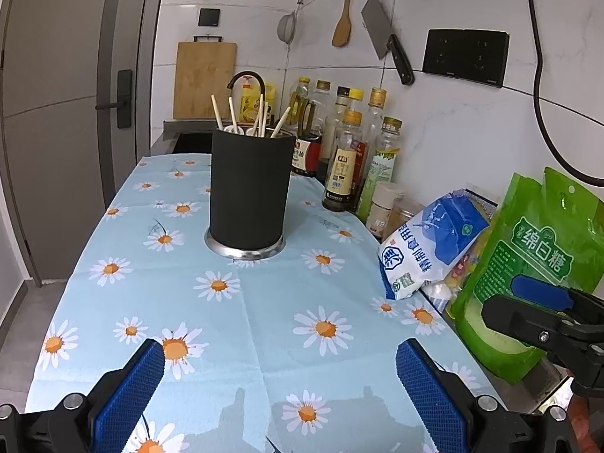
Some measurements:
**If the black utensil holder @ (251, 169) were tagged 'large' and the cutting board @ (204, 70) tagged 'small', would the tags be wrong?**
Yes

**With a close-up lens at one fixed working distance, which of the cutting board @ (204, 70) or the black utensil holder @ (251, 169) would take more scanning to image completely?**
The cutting board

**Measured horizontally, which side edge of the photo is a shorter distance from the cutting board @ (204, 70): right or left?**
Left

